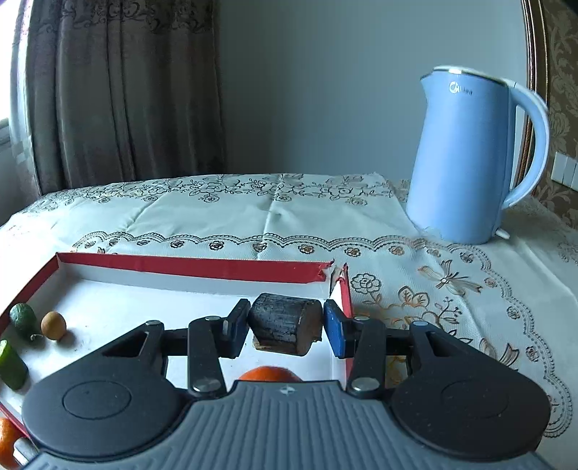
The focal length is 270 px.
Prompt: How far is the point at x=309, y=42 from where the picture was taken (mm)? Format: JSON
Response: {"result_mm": 825}

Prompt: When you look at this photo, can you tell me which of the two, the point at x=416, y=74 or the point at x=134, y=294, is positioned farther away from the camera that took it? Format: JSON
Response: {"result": "point at x=416, y=74"}

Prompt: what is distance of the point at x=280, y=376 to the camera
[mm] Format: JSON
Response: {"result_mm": 119}

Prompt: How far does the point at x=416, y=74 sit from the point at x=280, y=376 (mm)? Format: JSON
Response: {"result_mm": 994}

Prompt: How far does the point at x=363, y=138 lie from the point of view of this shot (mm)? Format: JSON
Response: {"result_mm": 935}

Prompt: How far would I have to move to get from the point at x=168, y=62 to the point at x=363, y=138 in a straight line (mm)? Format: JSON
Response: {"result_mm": 845}

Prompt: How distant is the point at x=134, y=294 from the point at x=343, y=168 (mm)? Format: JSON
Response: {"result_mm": 943}

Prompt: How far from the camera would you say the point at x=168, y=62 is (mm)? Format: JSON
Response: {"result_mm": 854}

